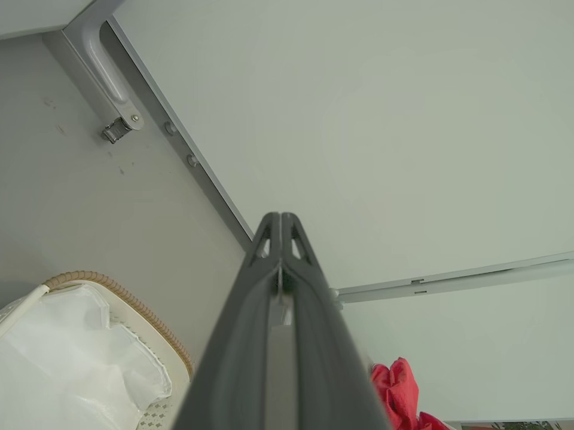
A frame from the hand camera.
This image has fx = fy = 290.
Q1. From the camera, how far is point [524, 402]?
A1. The camera is 45.0 inches from point [524, 402].

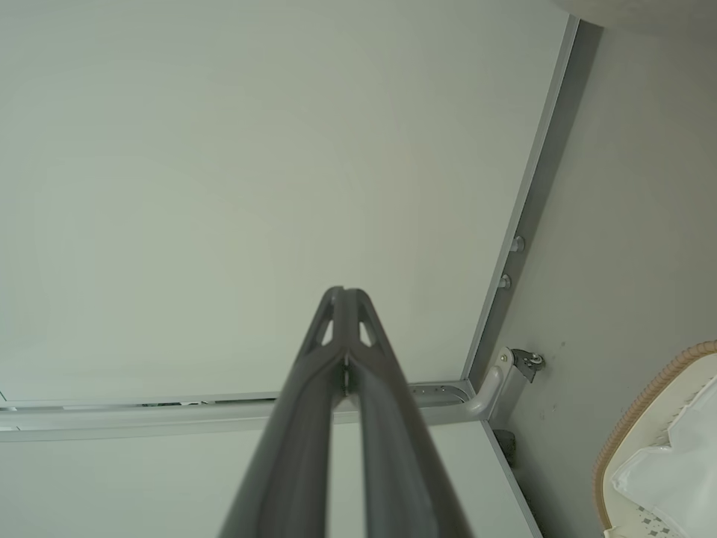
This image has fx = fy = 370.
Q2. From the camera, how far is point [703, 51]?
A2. The camera is 17.6 inches from point [703, 51].

